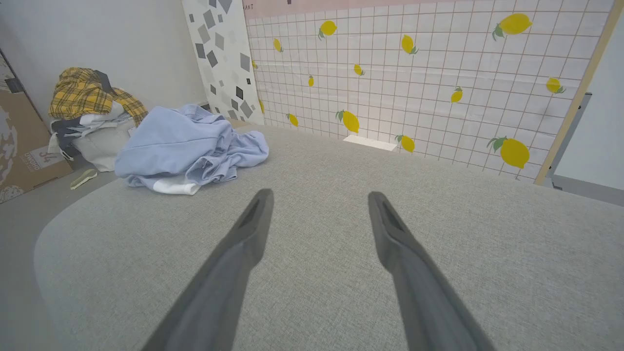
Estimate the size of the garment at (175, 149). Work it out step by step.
True size: about 23.0 cm
Opposite edges: (122, 149), (268, 149)
Apparent size = 268 - 122 = 146 px
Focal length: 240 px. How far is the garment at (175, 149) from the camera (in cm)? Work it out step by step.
Distance = focal length * true size / apparent size = 240 * 23.0 / 146 = 37.8 cm
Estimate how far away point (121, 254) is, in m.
0.296
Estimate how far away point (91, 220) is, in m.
0.359
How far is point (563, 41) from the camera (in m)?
0.572
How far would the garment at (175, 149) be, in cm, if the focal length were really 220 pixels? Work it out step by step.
Distance = focal length * true size / apparent size = 220 * 23.0 / 146 = 34.7 cm
